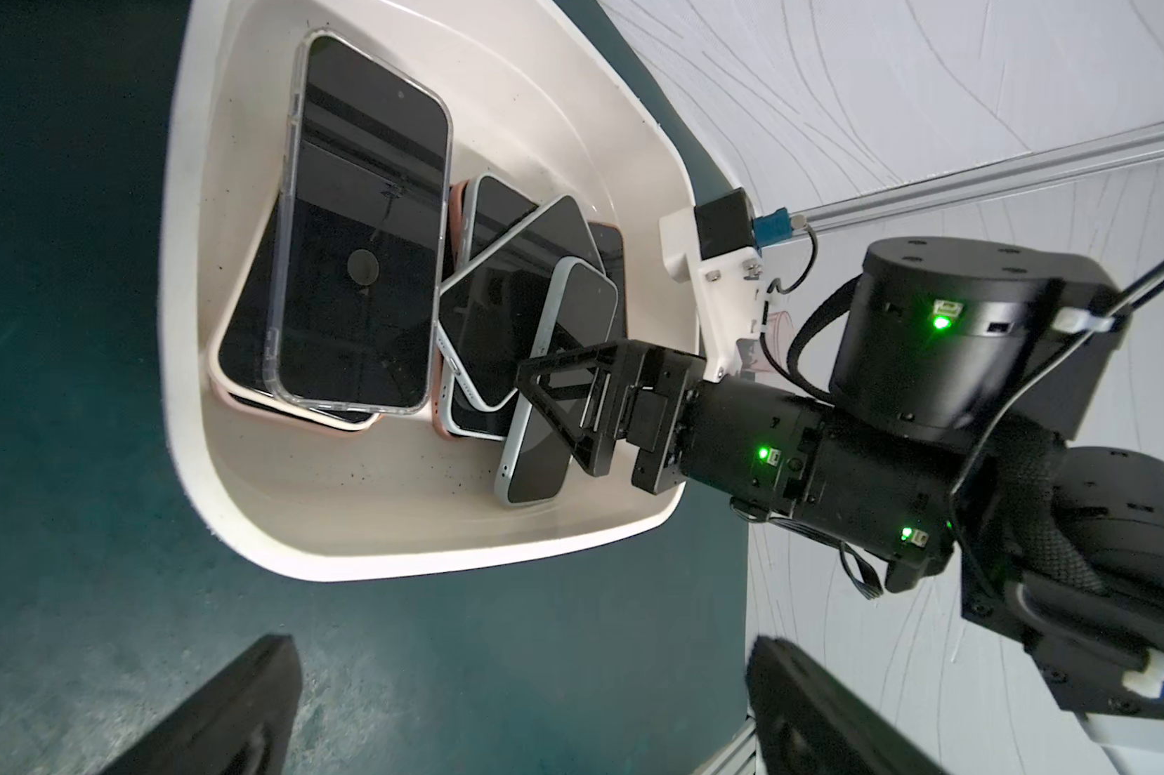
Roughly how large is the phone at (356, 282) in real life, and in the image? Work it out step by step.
Actual span ≈ 15.4 cm
Opposite edges: (343, 409), (379, 62)
Apparent span = √((379 − 343)² + (409 − 62)²) = 349 px
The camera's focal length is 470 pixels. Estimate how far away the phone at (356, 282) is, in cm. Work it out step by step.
Distance from the camera = focal length × actual span ÷ apparent span = 470 × 15.4 ÷ 349 = 20.7 cm
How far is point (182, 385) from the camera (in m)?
0.136
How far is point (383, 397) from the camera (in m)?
0.224
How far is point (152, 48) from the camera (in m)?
0.195
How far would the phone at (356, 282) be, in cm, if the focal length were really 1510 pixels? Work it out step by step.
Distance from the camera = focal length × actual span ÷ apparent span = 1510 × 15.4 ÷ 349 = 66.6 cm
